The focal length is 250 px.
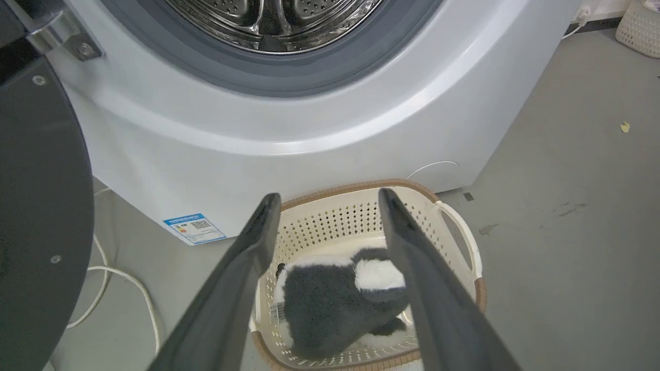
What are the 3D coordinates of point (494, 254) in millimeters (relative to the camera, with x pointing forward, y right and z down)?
(519, 347, 123)

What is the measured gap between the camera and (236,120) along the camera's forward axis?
13.71 inches

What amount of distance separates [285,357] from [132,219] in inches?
20.70

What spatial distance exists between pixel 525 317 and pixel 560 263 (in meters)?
0.15

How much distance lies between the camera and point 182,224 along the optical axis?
1.560 feet

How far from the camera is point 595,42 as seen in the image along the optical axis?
837mm

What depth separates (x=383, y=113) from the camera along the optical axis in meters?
0.37

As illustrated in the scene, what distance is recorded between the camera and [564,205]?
1.846 feet

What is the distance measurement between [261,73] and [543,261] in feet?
2.06

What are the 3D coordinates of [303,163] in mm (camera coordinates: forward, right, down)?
(403, -41, -51)

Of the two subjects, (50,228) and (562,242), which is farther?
(562,242)

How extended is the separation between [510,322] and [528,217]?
24.9 centimetres

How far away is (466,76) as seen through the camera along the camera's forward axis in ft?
1.09

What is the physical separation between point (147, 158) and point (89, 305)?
40.8 centimetres

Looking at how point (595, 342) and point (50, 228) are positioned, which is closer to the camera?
point (50, 228)

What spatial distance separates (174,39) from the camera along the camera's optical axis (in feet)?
0.86

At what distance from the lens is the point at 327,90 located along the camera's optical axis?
1.106ft

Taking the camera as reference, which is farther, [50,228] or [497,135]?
[497,135]

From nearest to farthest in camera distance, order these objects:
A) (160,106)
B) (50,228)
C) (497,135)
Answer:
(50,228), (160,106), (497,135)

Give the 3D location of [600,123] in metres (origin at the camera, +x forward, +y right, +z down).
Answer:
(0.666, 0.762, -0.201)

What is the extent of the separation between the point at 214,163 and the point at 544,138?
2.654ft

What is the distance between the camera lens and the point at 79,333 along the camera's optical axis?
0.48 meters

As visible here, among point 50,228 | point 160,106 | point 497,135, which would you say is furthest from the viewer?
point 497,135
